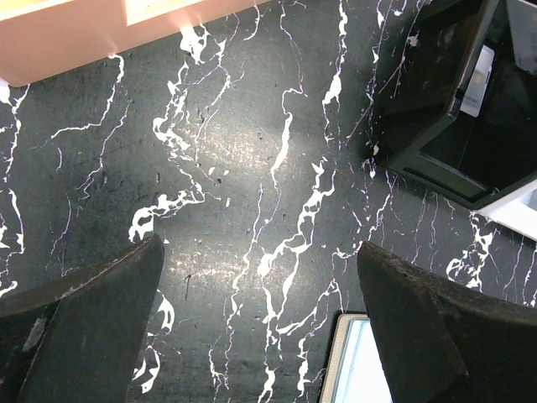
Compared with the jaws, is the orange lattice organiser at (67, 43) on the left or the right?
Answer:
left
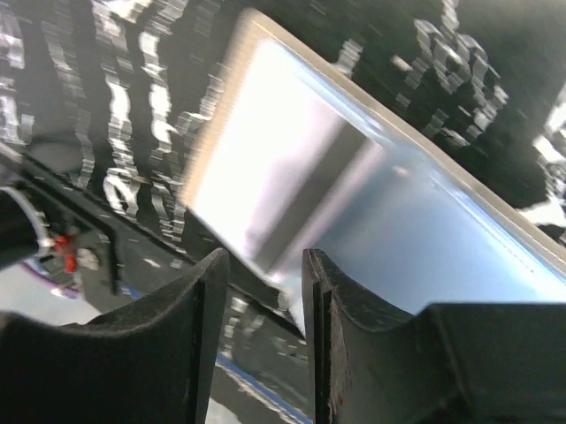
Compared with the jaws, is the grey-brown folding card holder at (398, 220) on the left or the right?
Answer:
right
